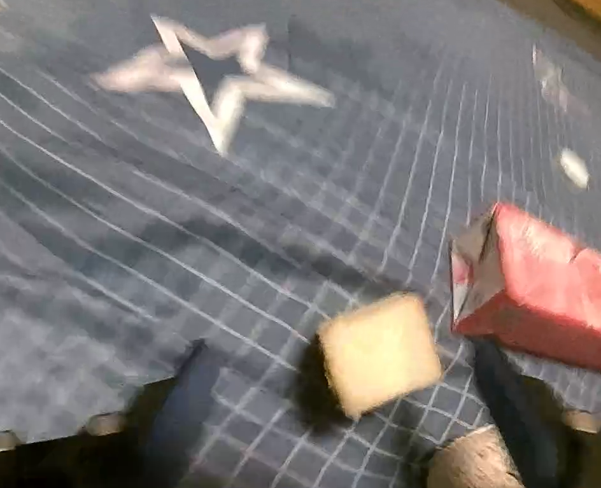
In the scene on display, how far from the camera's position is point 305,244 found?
16.6 cm

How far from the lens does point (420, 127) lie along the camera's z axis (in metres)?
0.25

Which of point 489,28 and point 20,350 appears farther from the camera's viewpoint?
point 489,28

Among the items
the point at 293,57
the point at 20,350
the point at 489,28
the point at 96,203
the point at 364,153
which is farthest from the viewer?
the point at 489,28

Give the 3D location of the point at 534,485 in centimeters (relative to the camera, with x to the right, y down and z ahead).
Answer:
(4.8, 5.2, 6.0)

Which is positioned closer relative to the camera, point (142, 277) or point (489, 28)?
point (142, 277)

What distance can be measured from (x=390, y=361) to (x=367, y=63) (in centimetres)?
25.0

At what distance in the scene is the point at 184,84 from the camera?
20.6 centimetres

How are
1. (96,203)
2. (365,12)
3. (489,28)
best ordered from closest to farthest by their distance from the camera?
(96,203) → (365,12) → (489,28)

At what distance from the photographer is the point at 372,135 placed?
0.736ft

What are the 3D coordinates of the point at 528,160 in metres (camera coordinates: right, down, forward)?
(0.181, -0.069, 0.270)

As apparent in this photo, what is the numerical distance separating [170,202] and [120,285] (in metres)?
0.04

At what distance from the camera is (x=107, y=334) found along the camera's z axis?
0.13m

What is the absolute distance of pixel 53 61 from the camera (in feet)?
0.65

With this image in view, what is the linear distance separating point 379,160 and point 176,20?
7.51 inches

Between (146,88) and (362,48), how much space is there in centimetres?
18.5

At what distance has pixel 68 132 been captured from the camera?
0.553 ft

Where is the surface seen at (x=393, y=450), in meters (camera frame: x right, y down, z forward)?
(0.032, 0.077, 0.127)

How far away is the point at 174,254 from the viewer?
15.0cm

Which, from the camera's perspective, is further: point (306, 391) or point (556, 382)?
point (556, 382)

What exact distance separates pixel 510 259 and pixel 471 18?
0.47 meters

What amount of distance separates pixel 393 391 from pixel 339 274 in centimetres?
6.8

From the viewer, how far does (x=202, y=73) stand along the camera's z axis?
0.717ft
